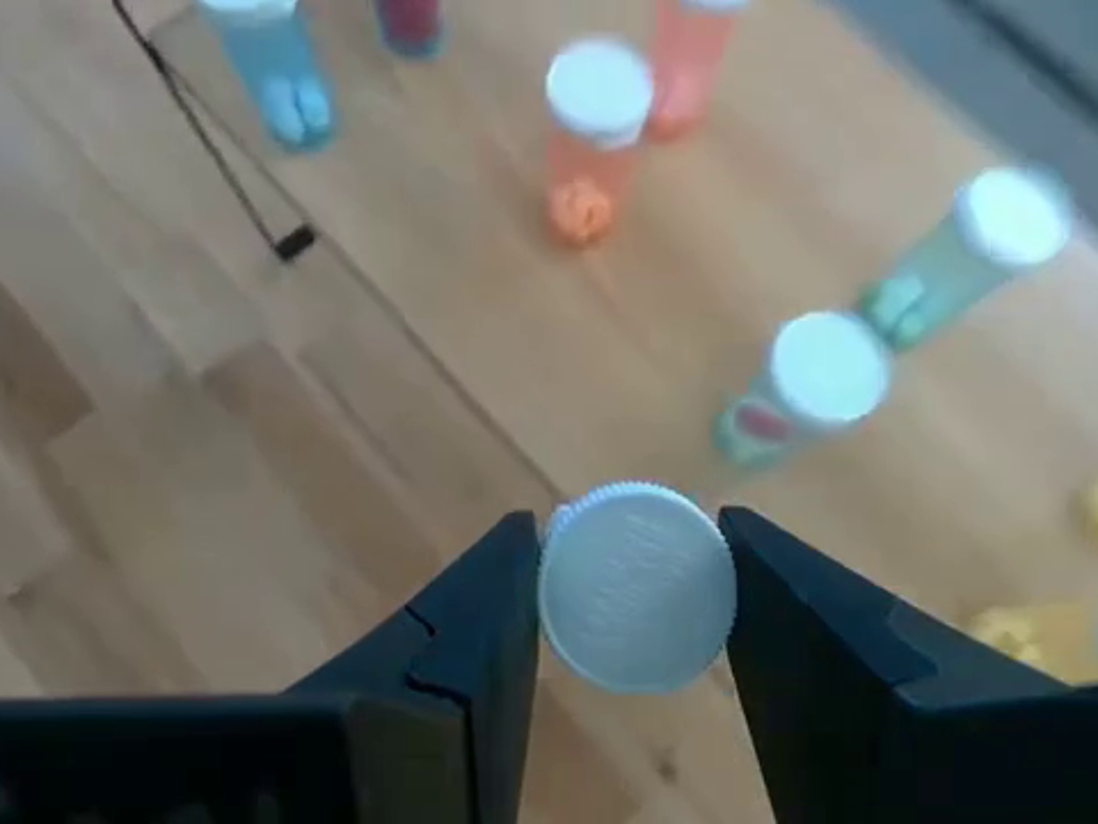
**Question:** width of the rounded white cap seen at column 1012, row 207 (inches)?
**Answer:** 1.1

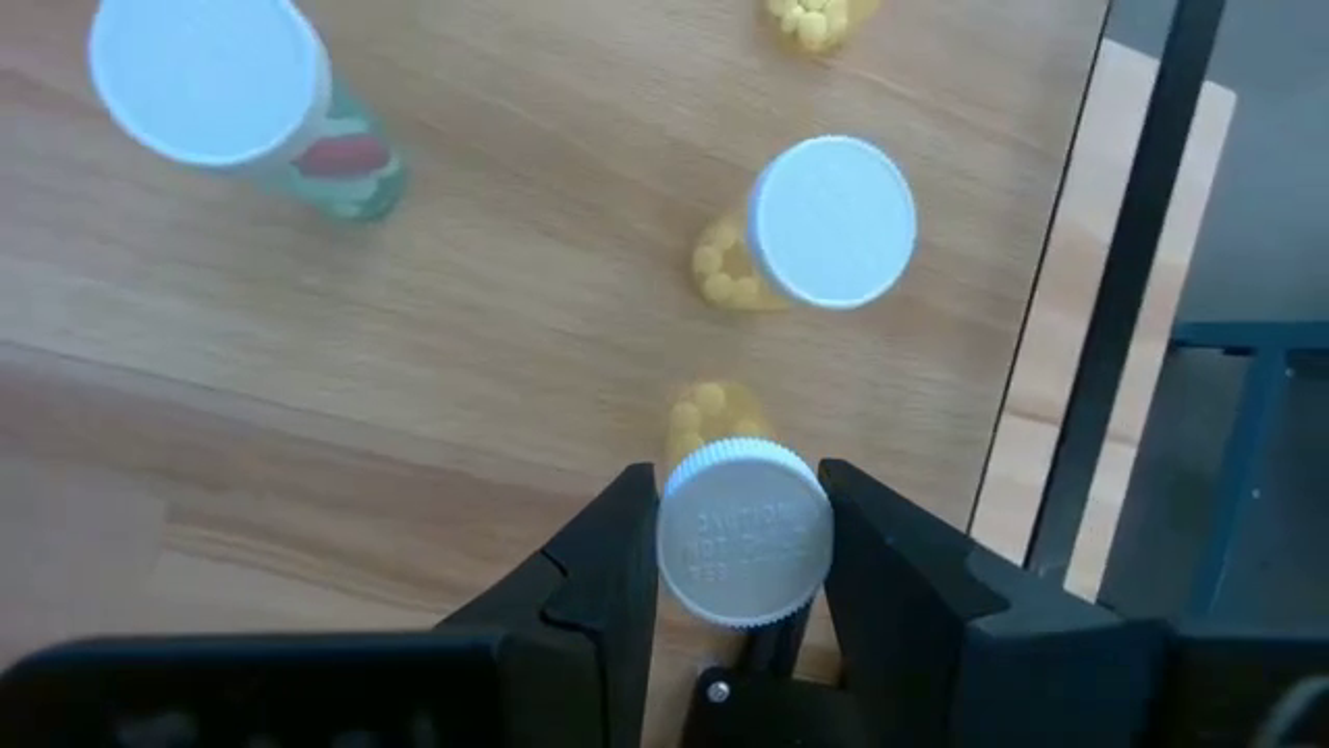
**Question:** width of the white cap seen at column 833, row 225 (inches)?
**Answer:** 1.1

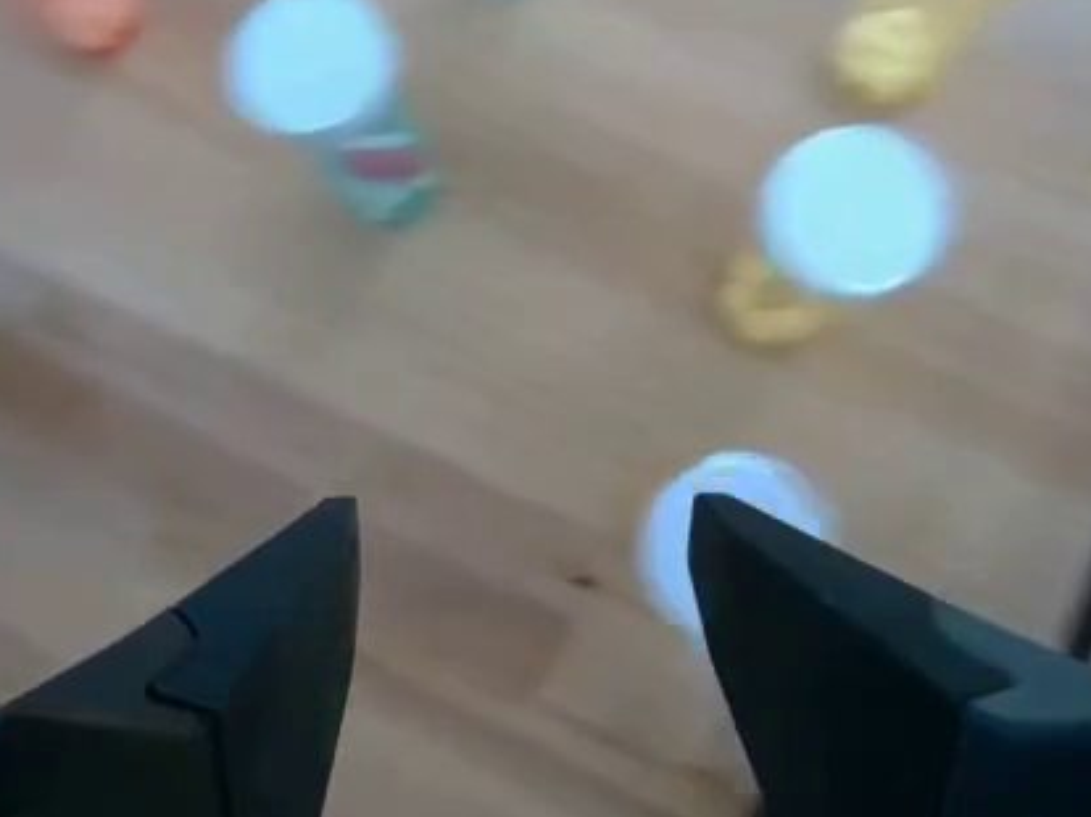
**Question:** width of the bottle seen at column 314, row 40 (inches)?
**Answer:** 1.0

